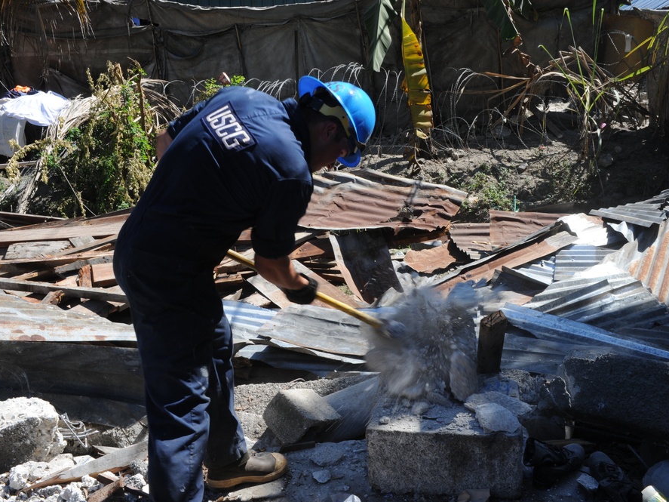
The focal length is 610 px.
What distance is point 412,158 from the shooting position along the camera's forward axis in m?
9.48

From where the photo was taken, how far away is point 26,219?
774cm

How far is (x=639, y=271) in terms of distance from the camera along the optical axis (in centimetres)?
555

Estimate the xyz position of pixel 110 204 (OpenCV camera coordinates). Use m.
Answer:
(-3.12, -0.64, 8.52)

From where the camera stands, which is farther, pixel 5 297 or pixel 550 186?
pixel 550 186

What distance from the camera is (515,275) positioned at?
586 centimetres

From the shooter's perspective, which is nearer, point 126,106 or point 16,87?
point 126,106

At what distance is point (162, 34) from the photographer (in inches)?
483

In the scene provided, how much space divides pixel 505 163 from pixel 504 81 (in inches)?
106

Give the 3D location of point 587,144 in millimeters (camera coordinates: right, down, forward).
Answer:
(3679, -1548, 8907)

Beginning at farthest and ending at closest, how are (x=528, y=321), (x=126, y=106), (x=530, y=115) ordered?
(x=530, y=115), (x=126, y=106), (x=528, y=321)

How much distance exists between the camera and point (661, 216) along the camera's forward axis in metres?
6.78

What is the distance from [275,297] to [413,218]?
79.3 inches

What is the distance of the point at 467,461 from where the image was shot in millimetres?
3030

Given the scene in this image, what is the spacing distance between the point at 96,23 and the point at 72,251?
769cm

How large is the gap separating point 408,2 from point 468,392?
341 inches

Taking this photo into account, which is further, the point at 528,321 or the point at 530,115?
the point at 530,115

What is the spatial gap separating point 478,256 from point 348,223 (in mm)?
1479

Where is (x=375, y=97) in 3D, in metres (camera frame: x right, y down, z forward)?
(0.80, -3.03, 12.07)

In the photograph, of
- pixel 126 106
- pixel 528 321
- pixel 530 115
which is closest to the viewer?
pixel 528 321

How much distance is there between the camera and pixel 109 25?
1231cm

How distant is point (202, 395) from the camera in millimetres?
2937

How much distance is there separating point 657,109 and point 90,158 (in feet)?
27.5
